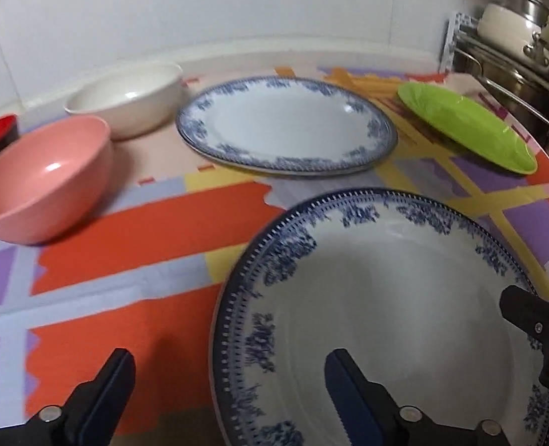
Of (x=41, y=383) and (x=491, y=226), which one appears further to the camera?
(x=491, y=226)

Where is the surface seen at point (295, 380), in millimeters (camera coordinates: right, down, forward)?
(11, 67, 119)

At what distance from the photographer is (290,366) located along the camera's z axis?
12.3 centimetres

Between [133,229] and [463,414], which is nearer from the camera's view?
[463,414]

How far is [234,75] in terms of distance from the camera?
0.373 m

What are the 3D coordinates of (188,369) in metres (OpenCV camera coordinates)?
(-0.039, 0.068, 0.126)

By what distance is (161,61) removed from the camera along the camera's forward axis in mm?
342

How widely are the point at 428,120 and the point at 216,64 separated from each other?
0.272 m

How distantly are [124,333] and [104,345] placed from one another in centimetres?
1.3

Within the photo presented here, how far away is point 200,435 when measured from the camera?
10.5 centimetres

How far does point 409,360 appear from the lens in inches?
5.18

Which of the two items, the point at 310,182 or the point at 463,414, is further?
the point at 310,182

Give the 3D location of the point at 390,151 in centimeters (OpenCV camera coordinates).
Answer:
(9.9, -6.3, 24.5)

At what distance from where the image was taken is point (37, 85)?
28.3 centimetres

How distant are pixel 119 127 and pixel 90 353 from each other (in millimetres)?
199

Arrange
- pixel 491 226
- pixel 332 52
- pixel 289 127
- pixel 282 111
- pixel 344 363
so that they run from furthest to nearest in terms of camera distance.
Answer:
1. pixel 332 52
2. pixel 282 111
3. pixel 289 127
4. pixel 491 226
5. pixel 344 363

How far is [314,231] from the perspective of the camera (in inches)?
6.90

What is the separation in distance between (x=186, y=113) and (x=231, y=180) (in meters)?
0.111

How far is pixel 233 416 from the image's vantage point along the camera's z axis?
10.0 cm

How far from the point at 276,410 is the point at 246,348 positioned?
0.098 ft

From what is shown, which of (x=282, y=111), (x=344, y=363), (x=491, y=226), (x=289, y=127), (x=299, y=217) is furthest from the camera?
(x=282, y=111)

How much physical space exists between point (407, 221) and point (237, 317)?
0.417 feet

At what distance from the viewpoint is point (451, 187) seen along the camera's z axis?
9.56 inches
